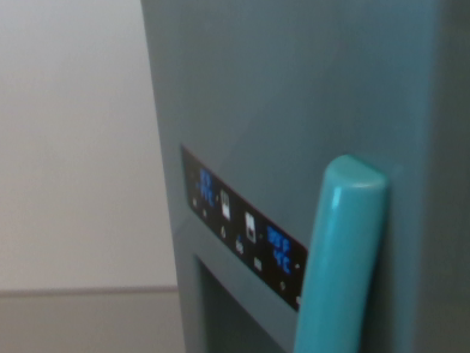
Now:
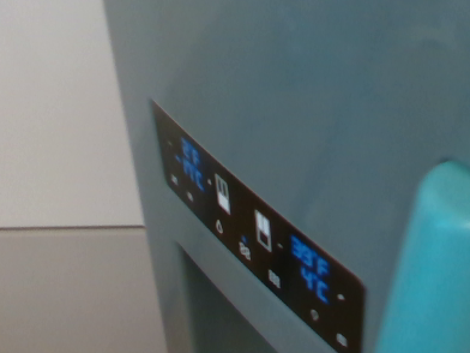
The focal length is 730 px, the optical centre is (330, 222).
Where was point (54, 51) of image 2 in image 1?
[86, 145]
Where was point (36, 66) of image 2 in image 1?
[71, 158]
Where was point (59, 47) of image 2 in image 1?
[90, 142]
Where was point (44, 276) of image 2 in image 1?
[68, 339]
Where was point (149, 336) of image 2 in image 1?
out of view
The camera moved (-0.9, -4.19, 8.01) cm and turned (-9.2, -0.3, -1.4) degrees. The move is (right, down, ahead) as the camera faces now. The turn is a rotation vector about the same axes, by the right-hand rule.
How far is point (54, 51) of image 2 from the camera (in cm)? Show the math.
In image 1: (86, 145)
Lens distortion: small
With the camera's turn undone = (86, 145) rotated by (9.2, 0.3, 1.4) degrees = (86, 17)
Shift in y = 17 − 51 = -34 px
Pixels from centre = 17 − 222 = -205 px
Depth = (focal length × move down − pixels from centre × move ahead) / shift = (730 × (-4.19) − (-205) × 8.01) / (-34) = (-3058.7 − (-1642.05)) / (-34) = -1416.65 / (-34) = 41.7 cm
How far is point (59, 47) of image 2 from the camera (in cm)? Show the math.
In image 1: (90, 142)
Lens distortion: small
With the camera's turn undone = (90, 142) rotated by (9.2, 0.3, 1.4) degrees = (90, 14)
Shift in y = 14 − 47 = -33 px
Pixels from centre = 14 − 222 = -208 px
Depth = (focal length × move down − pixels from centre × move ahead) / shift = (730 × (-4.19) − (-208) × 8.01) / (-33) = (-3058.7 − (-1666.08)) / (-33) = -1392.62 / (-33) = 42.2 cm
